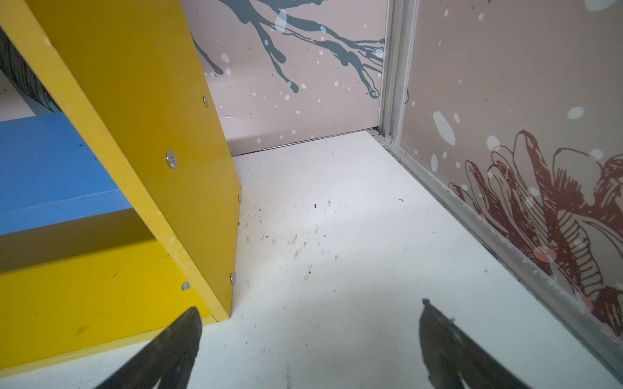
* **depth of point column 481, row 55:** 0.27 m.
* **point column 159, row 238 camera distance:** 0.14 m.
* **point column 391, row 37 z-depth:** 0.41 m.
